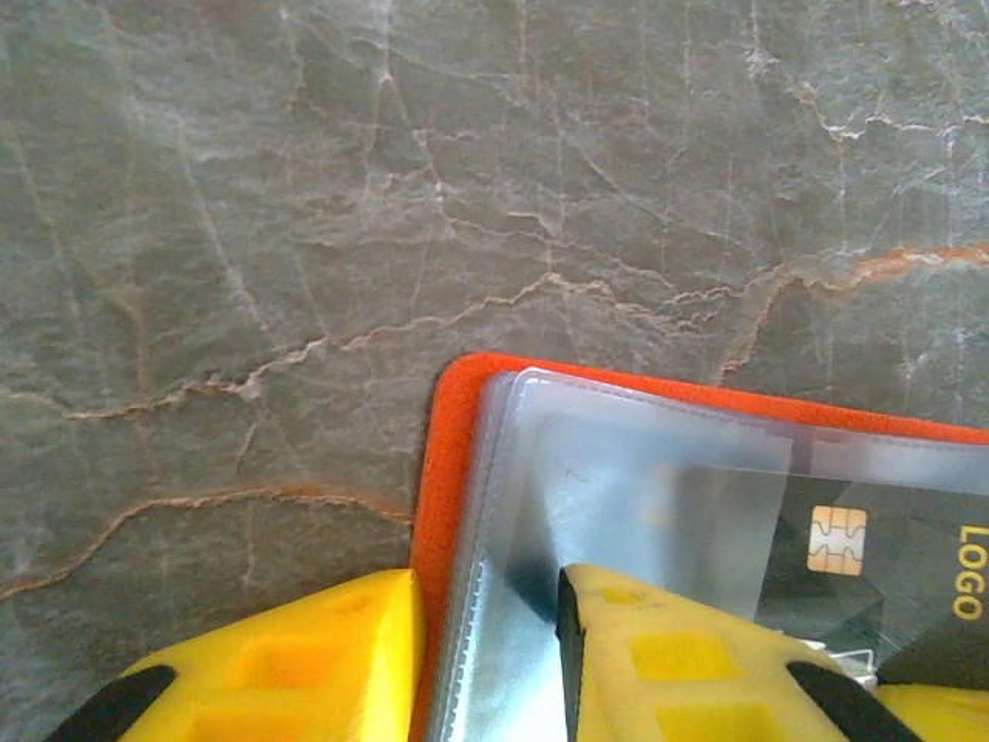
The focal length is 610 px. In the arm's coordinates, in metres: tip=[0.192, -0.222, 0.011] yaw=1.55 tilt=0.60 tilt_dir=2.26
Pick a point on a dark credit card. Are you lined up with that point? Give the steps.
Dark credit card: at (872, 566)
Where the gripper would land if lowered vertically: (494, 597)
Gap right in the picture ≈ 0.069 m
Gap up in the picture ≈ -0.004 m
Picture right, in the arm's axes = (cos(yaw), sin(yaw)) = (cos(1.55), sin(1.55)) = (0.021, 1.000)
Picture up, in the arm's axes = (-sin(yaw), cos(yaw)) = (-1.000, 0.021)
Move = gap right × picture right + gap up × picture up = 0.069 × (0.021, 1.000) + (-0.004) × (-1.000, 0.021) = (0.005, 0.069) m
Goal = tip + move = (0.192, -0.222) + (0.005, 0.069) = (0.197, -0.153) m
Length of the move = √(0.005² + 0.069²) = 0.069 m
Lined up (within 0.02 m)? 0.069 ≥ 0.02, so no
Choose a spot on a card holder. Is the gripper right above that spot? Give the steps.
Card holder: at (450, 462)
Where the gripper would land if lowered vertically: (494, 597)
Gap right in the picture ≈ -0.005 m
Gap up in the picture ≈ 0.021 m
Picture right, in the arm's axes = (cos(yaw), sin(yaw)) = (cos(1.55), sin(1.55)) = (0.021, 1.000)
Picture up, in the arm's axes = (-sin(yaw), cos(yaw)) = (-1.000, 0.021)
Move = gap right × picture right + gap up × picture up = -0.005 × (0.021, 1.000) + 0.021 × (-1.000, 0.021) = (-0.021, -0.005) m
Goal = tip + move = (0.192, -0.222) + (-0.021, -0.005) = (0.171, -0.227) m
Length of the move = √((-0.021)² + (-0.005)²) = 0.022 m
Lined up (within 0.02 m)? 0.022 ≥ 0.02, so no
